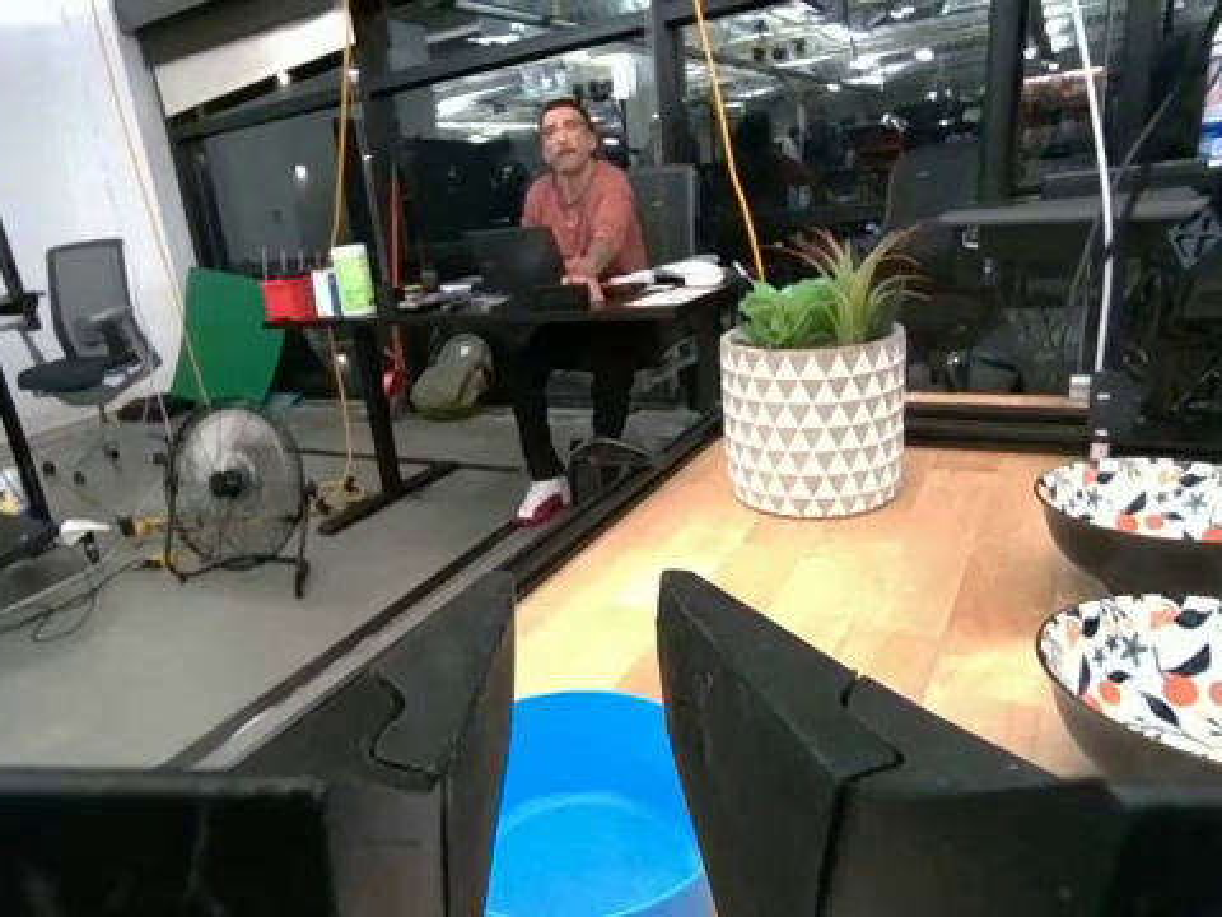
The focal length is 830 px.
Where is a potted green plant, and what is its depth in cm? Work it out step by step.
Position in the image: (810, 355)
Endpoints: (720, 371), (903, 377)
Apparent span = sqrt((903 - 720)^2 + (377 - 371)^2) = 183 px
True span ≈ 12.7 cm
Distance from the camera = focal length * true span / apparent span = 830 * 12.7 / 183 = 57.6 cm
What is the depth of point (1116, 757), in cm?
28.4
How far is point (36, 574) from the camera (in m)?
2.86
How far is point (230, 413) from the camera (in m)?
2.55
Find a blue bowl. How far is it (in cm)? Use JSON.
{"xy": [596, 857], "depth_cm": 32.8}
